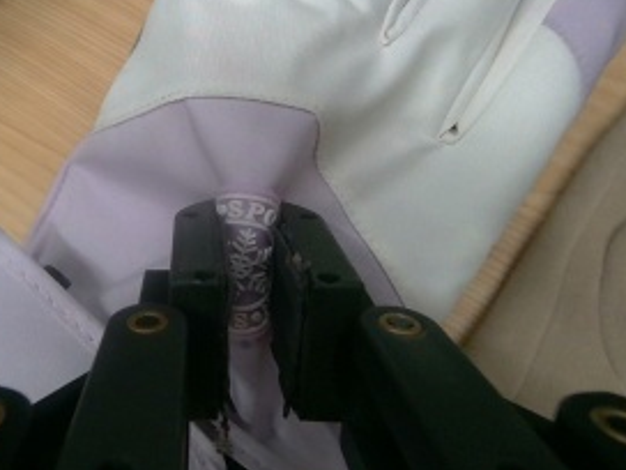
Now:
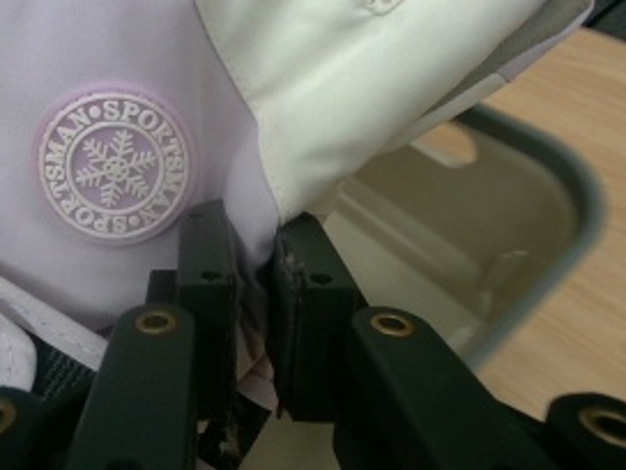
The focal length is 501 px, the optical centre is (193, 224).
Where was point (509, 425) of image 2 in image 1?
on the gripper
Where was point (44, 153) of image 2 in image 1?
out of view
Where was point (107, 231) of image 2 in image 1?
out of view
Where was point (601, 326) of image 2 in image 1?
out of view
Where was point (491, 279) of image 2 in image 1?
out of view
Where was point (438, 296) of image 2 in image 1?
out of view
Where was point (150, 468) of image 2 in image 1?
on the gripper
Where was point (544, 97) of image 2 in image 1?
out of view
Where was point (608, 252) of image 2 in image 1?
out of view
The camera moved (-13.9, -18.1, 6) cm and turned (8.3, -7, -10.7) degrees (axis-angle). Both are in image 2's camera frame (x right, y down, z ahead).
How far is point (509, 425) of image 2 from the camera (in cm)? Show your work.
Same point in image 1: it moves with the camera, so can't triangulate
Depth ≈ 5.2 cm
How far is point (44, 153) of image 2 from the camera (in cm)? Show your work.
Same point in image 1: out of view, so can't triangulate
Depth ≈ 9.2 cm
